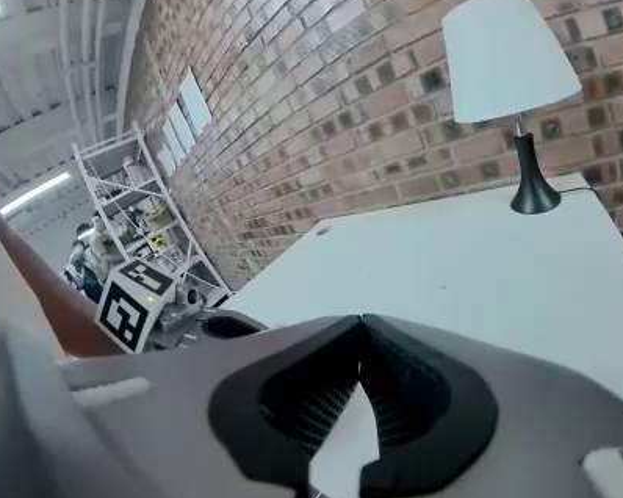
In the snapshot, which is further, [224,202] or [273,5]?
[224,202]

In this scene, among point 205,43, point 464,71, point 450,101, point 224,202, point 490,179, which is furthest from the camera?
point 224,202

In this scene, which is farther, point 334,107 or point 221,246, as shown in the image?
point 221,246

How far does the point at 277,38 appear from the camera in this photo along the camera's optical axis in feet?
1.832

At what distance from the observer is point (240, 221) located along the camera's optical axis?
1.416 metres

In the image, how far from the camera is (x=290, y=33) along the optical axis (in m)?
0.525

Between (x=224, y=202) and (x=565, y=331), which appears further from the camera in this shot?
(x=224, y=202)

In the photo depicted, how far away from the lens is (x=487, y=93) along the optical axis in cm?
21.7

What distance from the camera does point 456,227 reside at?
411 millimetres

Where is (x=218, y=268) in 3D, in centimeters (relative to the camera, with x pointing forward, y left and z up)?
(240.1, 93.2, -21.0)

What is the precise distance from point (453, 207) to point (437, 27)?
41.2cm

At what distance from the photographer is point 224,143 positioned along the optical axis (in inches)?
41.90

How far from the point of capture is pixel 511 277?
0.820 feet

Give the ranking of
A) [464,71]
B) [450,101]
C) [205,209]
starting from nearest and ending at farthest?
[464,71] < [450,101] < [205,209]

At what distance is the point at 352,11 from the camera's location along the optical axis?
38.8cm

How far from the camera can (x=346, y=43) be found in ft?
1.480

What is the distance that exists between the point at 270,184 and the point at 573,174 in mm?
1026

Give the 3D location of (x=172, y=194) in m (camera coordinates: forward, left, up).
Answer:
(2.153, 1.346, 0.466)

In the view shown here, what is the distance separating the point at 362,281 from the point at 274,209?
74.1cm

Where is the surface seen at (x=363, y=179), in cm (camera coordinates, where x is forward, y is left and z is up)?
(67.7, -15.5, 20.8)

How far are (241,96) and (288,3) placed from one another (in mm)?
406

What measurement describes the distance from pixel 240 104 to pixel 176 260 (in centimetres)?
203.2

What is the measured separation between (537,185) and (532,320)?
10.52 inches
